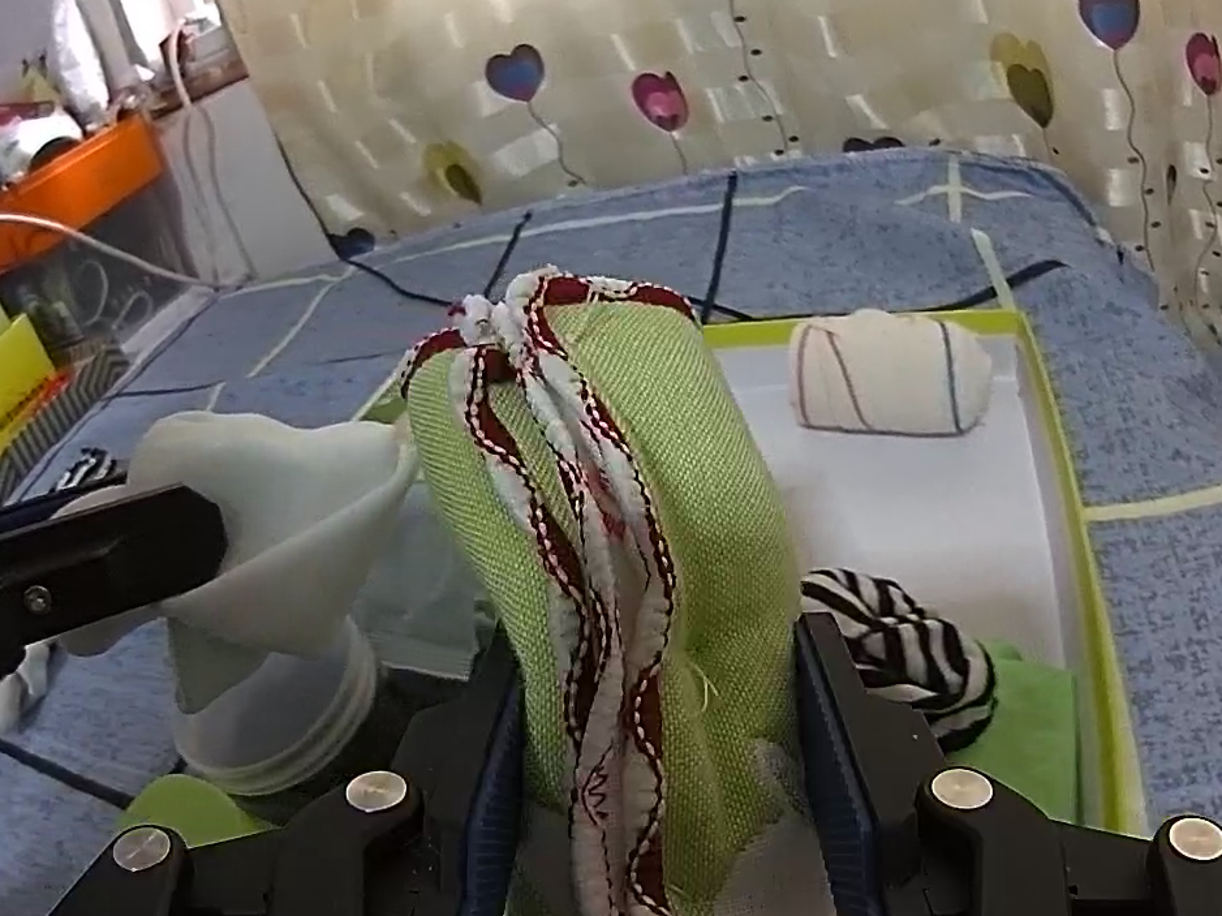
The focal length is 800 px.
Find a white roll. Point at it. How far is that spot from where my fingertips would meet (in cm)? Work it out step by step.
Where the fingertips would meet: pixel (666, 650), depth ≈ 12.9 cm
White roll: pixel (891, 370), depth ≈ 29.6 cm
Forward = object depth − fingertip depth = 29.6 − 12.9 = 16.7 cm
Right of the fingertips ≈ 8.7 cm
Down from the fingertips ≈ -5.9 cm
Total distance = √(forward² + right² + down²) = √(16.7² + 8.7² + (-5.9)²) = 19.7 cm
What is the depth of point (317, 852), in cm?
6.6
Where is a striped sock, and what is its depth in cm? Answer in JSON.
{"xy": [904, 640], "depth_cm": 19.8}
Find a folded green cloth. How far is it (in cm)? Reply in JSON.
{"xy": [650, 510], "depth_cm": 10.1}
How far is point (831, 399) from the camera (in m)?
0.308
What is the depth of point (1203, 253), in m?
0.546
